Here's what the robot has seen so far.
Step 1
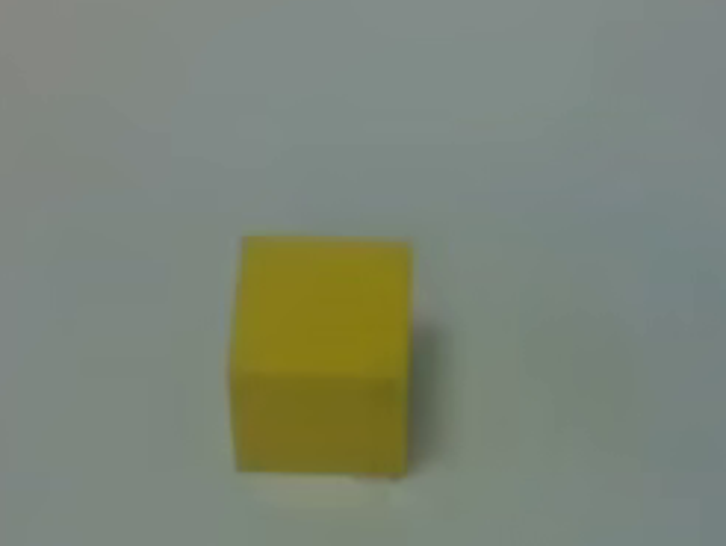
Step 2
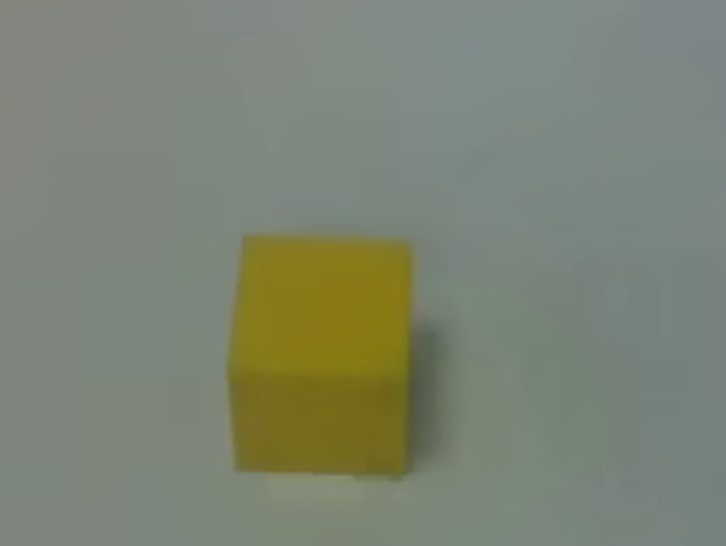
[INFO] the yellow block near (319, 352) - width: 4.0 centimeters.
